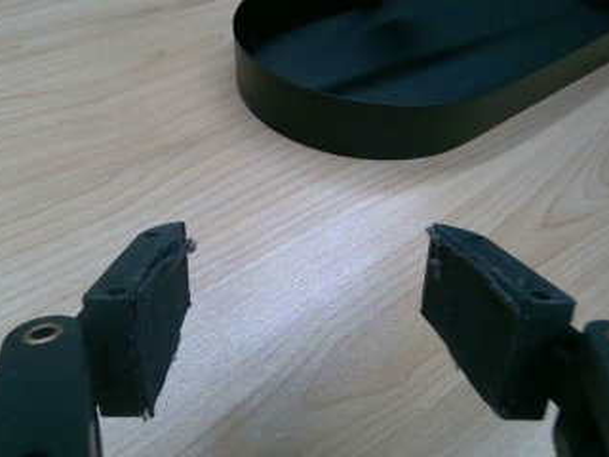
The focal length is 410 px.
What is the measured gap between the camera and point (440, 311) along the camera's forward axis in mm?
96

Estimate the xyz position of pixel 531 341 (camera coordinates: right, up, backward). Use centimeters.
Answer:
(3.7, -1.9, -7.1)

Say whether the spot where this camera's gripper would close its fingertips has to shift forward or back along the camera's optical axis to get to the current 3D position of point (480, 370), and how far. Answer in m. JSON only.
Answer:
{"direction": "back", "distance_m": 0.033}

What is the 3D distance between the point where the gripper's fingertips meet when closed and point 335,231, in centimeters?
6.0

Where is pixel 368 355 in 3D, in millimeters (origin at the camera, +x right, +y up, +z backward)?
(21, -42, -139)

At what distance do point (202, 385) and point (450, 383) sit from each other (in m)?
0.08

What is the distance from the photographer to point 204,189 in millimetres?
181

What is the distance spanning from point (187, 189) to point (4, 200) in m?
0.08

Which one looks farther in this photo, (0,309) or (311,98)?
(311,98)

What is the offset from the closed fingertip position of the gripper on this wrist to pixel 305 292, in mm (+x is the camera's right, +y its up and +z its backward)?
(1, -16, -38)

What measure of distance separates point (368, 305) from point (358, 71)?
15.5cm

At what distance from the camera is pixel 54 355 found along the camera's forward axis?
0.191 ft

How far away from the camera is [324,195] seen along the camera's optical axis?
184 millimetres

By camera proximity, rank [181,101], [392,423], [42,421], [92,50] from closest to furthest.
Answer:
[42,421] → [392,423] → [181,101] → [92,50]

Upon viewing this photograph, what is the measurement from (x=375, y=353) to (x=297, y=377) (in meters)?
0.03

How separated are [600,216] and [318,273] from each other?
0.13m

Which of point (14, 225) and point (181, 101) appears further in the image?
point (181, 101)

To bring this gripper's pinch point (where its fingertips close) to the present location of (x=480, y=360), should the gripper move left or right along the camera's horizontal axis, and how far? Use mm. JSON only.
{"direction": "right", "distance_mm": 34}

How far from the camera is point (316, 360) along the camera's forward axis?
13.6 centimetres

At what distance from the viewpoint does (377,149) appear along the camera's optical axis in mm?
196

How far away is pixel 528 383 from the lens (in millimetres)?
73

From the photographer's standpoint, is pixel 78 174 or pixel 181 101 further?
pixel 181 101

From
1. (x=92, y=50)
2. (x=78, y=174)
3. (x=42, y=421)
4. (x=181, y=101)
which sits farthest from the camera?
(x=92, y=50)

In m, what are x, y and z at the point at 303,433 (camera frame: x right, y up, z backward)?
(-0.001, -0.060, -0.122)

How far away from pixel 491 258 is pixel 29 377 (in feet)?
0.27

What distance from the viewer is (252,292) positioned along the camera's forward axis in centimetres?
15.0

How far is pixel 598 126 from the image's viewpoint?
0.23 m
